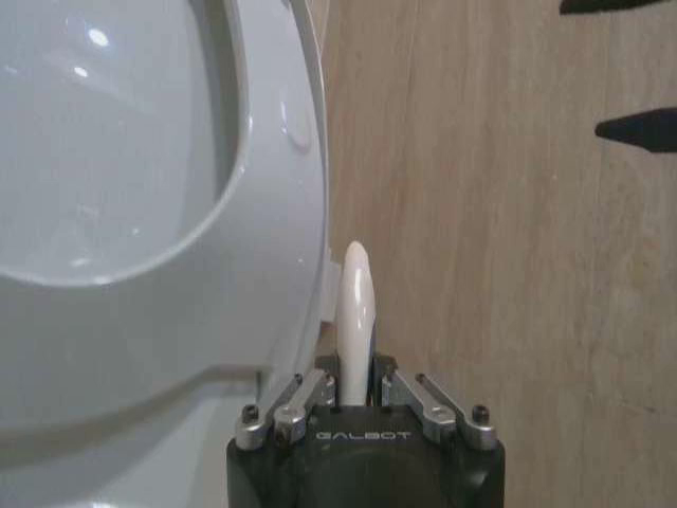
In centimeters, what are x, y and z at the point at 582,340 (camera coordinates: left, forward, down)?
(-30.1, 42.0, 7.6)

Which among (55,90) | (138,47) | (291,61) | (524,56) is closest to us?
(55,90)

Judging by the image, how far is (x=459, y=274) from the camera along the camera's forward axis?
0.54 metres

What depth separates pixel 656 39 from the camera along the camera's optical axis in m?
0.42

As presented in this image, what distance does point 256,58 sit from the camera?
279 millimetres

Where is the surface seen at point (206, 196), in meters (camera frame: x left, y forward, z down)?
(0.115, 0.298, -0.040)

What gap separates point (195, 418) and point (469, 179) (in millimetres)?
468

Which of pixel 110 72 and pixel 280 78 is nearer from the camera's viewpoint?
pixel 110 72

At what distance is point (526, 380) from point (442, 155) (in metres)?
0.30

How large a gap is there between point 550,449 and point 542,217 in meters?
0.23

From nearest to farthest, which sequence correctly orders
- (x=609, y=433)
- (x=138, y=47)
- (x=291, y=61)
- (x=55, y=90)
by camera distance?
(x=55, y=90) → (x=138, y=47) → (x=291, y=61) → (x=609, y=433)

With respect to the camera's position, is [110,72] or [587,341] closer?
[110,72]

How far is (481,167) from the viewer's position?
0.54 metres

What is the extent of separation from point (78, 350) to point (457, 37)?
63.9cm

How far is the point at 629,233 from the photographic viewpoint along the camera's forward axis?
40.6 centimetres

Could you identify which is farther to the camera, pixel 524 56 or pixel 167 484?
pixel 524 56

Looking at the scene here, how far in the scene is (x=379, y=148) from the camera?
2.249ft

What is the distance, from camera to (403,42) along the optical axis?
0.69 metres

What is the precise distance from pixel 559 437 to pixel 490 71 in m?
0.42

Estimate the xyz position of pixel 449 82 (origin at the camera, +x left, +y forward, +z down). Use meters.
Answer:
(-0.194, 0.604, -0.233)

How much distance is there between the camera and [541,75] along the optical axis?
1.650ft

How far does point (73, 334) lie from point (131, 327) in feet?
0.09

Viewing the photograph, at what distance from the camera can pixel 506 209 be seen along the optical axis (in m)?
0.51
